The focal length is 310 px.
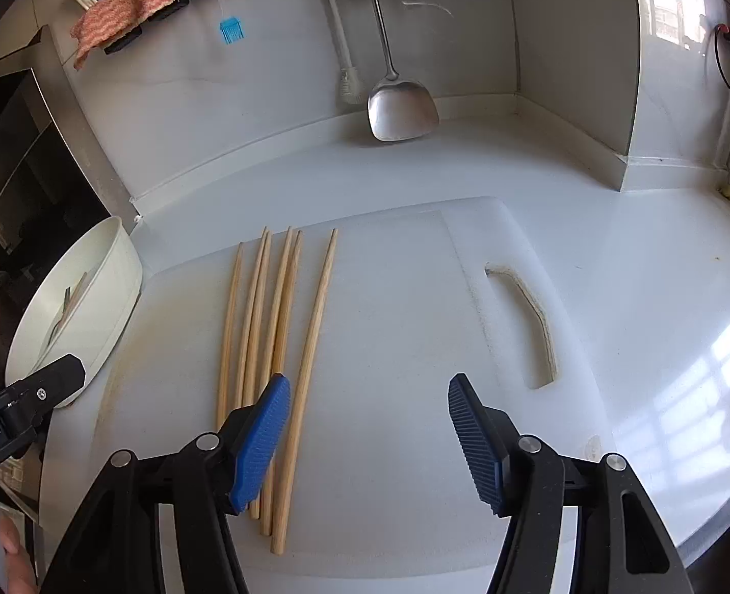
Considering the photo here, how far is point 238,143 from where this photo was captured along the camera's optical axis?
0.458 metres

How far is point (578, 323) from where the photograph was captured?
179 mm

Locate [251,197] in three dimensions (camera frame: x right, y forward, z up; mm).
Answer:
(-154, 392, 135)

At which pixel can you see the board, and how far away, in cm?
(409,318), 20.0 cm

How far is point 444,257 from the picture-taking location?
0.229m

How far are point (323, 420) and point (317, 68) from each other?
18.75 inches

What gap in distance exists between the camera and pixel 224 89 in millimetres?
384

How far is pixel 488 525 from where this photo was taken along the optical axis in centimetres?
11.2

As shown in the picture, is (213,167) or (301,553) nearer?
(301,553)

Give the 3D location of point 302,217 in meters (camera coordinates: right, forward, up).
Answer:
(-0.067, 0.324, 0.085)

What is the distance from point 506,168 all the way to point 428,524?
1.164ft

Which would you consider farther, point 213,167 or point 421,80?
point 213,167

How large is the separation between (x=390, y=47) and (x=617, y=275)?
431 millimetres

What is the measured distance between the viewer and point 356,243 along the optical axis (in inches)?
10.21

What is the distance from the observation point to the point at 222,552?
1.54 inches

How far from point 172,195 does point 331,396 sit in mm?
534

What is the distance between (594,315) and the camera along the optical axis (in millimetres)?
179

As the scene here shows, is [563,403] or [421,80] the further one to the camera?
[421,80]
